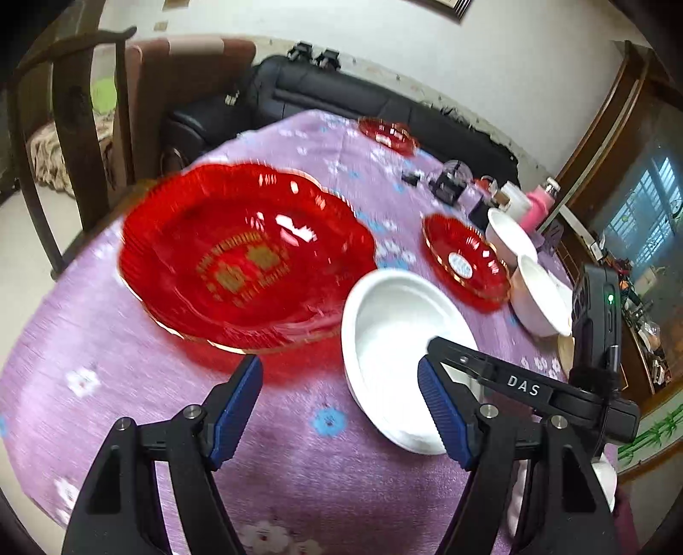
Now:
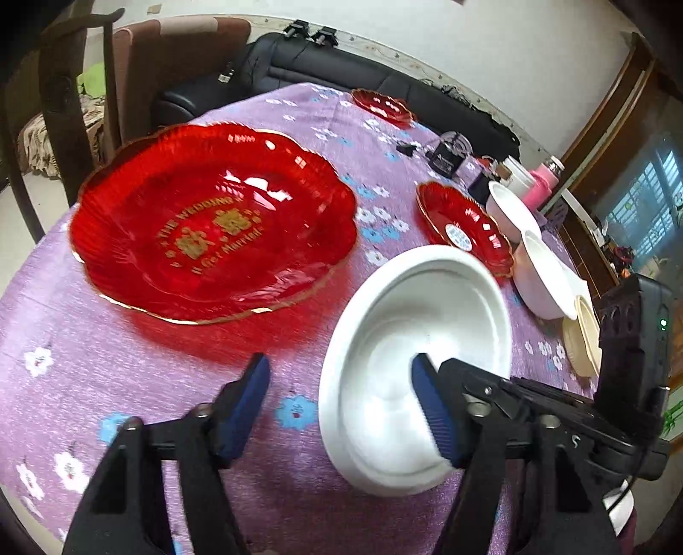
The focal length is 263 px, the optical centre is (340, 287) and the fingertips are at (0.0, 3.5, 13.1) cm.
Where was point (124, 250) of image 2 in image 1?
[167, 280]
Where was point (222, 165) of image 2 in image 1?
[249, 202]
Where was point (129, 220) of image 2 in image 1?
[168, 252]
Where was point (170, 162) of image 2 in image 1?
[200, 198]
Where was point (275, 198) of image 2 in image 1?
[301, 236]
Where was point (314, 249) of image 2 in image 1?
[339, 284]
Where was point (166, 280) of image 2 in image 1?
[209, 310]
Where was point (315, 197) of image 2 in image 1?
[336, 237]
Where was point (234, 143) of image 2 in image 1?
[260, 182]
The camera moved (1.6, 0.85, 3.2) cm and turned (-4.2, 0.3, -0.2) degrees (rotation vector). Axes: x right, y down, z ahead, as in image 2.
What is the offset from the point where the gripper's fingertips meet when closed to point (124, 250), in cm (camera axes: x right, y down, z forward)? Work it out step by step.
In image 1: (167, 280)
Lens distortion: too large to triangulate
Depth by eye ≈ 12.8 cm
Right of the camera ≈ -14.2 cm
Down from the camera ≈ -2.5 cm
Offset = (right, down, depth) − fingertips = (-14.2, -2.5, 12.8) − (0.0, 3.5, 13.1) = (-14.2, -6.0, -0.3) cm
Between the fingers? no
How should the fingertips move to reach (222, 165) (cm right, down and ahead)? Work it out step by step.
In image 1: (249, 202)
Lens distortion: too large to triangulate
Depth by eye ≈ 20.8 cm
Right of the camera ≈ -11.0 cm
Down from the camera ≈ -11.4 cm
Offset = (right, down, depth) − fingertips = (-11.0, -11.4, 20.8) − (0.0, 3.5, 13.1) = (-11.0, -14.9, 7.7) cm
Between the fingers? no
